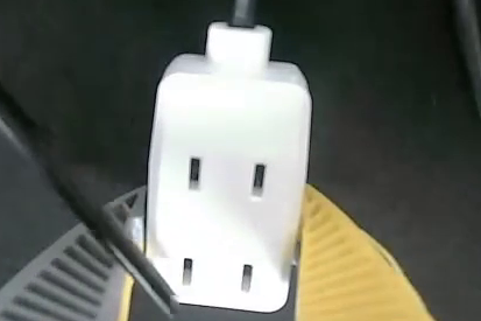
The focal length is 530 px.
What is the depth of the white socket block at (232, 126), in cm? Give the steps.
Physical size ≈ 6.0 cm
Opposite edges: (213, 306), (243, 28)
Size in pixels = sqrt((243 - 213)^2 + (306 - 28)^2) = 280 px
Depth = focal length * physical size / size in pixels = 530 * 6.0 / 280 = 11.4 cm
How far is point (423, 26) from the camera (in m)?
0.118
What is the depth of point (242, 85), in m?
0.104
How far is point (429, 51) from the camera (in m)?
0.121
